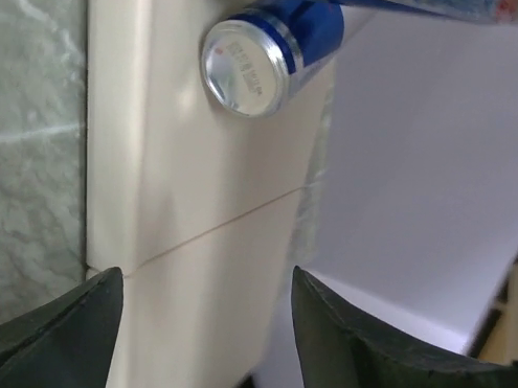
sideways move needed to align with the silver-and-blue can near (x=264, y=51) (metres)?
0.025 m to the right
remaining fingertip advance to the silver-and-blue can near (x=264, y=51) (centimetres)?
About 10.3 cm
